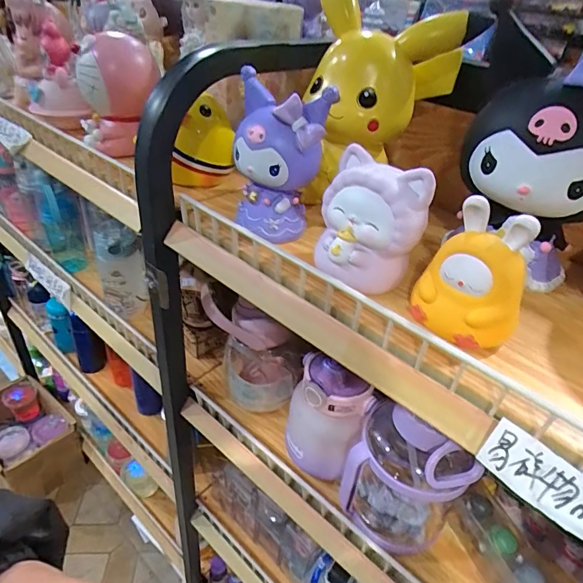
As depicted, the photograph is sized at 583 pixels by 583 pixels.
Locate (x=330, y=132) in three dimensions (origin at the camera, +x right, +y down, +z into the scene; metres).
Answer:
(0.041, -0.165, 0.439)

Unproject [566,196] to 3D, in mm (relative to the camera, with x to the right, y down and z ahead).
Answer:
(230, -79, 352)

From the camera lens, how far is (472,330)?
332 millimetres

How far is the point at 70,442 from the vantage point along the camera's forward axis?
135.2cm

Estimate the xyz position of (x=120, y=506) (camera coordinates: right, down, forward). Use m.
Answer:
(-0.524, 0.659, 1.293)

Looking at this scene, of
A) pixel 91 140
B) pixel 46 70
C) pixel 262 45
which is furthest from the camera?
pixel 46 70

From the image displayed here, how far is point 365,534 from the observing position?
0.479m

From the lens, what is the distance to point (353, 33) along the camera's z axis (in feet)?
1.420

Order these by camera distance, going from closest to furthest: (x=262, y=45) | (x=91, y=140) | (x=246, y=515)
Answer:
(x=262, y=45) → (x=91, y=140) → (x=246, y=515)

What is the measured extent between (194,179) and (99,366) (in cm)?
77.1

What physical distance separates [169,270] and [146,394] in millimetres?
573

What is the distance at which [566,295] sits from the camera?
42.1cm

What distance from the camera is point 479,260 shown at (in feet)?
1.038

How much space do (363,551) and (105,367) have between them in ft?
2.736

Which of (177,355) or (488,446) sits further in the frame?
(177,355)

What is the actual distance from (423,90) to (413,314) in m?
0.277

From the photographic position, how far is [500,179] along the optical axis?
37.1 cm

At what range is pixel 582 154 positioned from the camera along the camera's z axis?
1.090ft

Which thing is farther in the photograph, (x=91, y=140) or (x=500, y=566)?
(x=91, y=140)

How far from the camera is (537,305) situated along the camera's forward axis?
39.5 cm

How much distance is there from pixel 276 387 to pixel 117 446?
936mm

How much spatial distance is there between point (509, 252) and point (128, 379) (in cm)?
96.4
